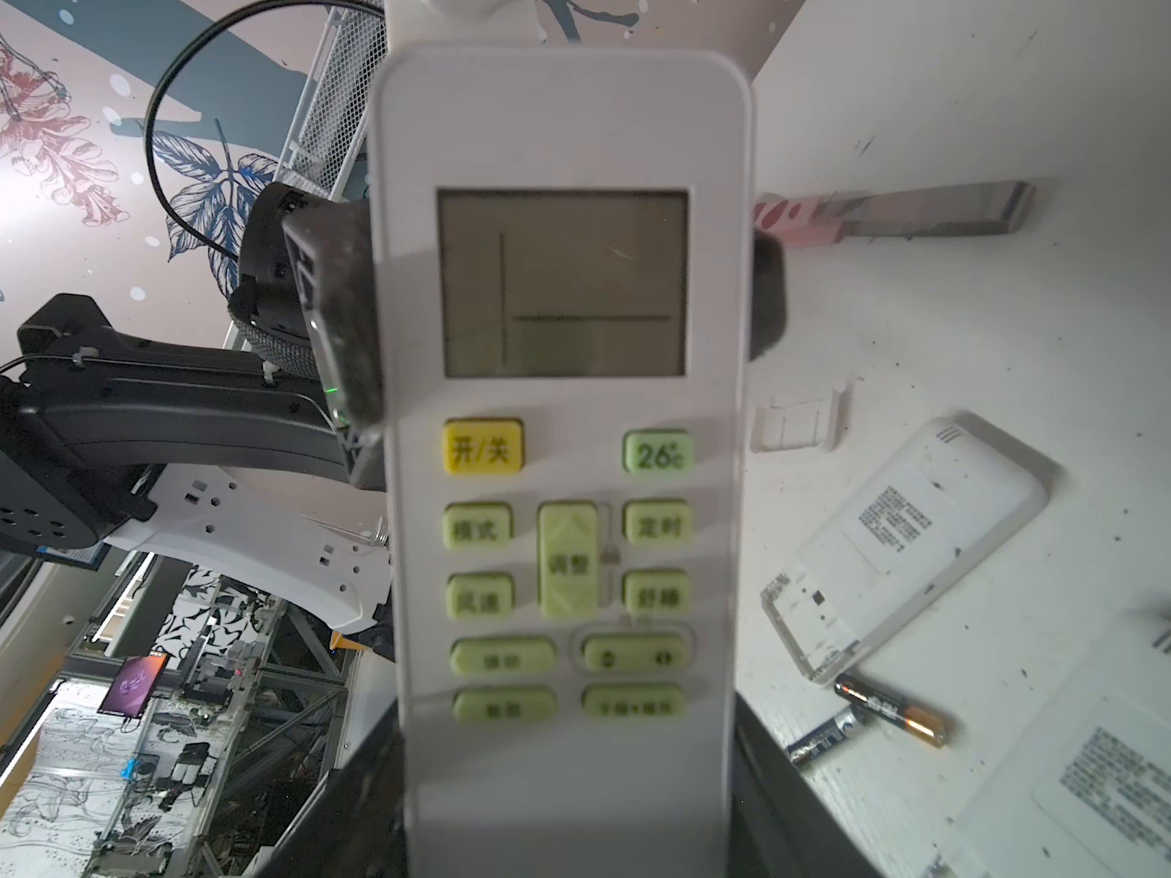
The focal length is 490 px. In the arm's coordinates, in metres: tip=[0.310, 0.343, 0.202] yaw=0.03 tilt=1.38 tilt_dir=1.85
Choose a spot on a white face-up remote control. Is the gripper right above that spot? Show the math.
White face-up remote control: at (560, 166)
Spot straight below the gripper: (965, 821)
Gap right in the picture ≈ 0.063 m (measured parallel to the ground, though from here the point appears left of the landing spot)
Gap up in the picture ≈ 0.037 m
Picture right, in the arm's axes = (cos(yaw), sin(yaw)) = (cos(0.03), sin(0.03)) = (1.000, 0.030)
Picture up, in the arm's axes = (-sin(yaw), cos(yaw)) = (-0.030, 1.000)
Move = gap right × picture right + gap up × picture up = 0.063 × (1.000, 0.030) + 0.037 × (-0.030, 1.000) = (0.062, 0.039) m
New position = tip + move = (0.310, 0.343) + (0.062, 0.039) = (0.372, 0.382) m
Distance to move = √(0.062² + 0.039²) = 0.073 m
Lined up (within 0.02 m)? 0.073 ≥ 0.02, so no
